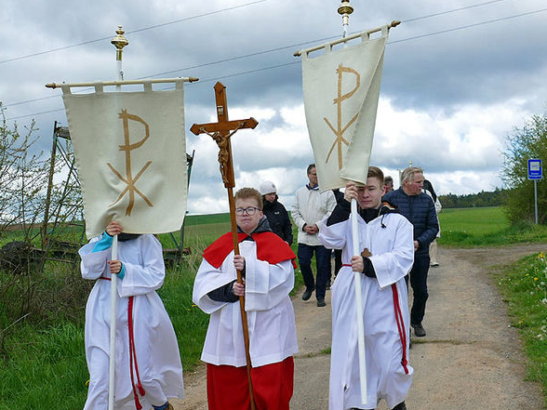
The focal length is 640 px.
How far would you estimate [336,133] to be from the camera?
4.97 metres

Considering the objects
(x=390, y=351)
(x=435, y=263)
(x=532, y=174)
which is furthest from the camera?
(x=532, y=174)

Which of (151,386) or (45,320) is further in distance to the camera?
(45,320)

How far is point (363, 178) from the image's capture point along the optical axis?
4.80m

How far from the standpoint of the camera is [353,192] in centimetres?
471

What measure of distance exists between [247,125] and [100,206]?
4.59 feet

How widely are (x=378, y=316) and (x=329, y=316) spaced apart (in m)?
4.54

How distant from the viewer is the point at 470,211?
5917 centimetres

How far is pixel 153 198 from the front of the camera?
17.0 feet

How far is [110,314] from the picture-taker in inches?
193

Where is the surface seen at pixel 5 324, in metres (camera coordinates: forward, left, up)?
(7.98, 3.33, -1.48)

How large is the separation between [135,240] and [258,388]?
1.62 metres

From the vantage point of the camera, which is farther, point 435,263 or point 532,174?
point 532,174

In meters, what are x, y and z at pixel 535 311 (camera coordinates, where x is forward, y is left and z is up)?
(8.33, -3.51, -1.43)

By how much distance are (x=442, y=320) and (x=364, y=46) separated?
4.81 meters

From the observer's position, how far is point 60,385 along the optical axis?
6150 millimetres

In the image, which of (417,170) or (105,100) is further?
(417,170)

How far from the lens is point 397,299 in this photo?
4.85 m

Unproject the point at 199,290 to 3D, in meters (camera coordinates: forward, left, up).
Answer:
(4.71, 0.55, -0.64)

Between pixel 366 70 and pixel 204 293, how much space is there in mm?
2087

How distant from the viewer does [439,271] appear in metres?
13.3

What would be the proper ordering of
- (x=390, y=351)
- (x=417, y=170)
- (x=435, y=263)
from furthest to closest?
1. (x=435, y=263)
2. (x=417, y=170)
3. (x=390, y=351)

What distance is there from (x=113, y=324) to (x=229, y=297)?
2.98 ft
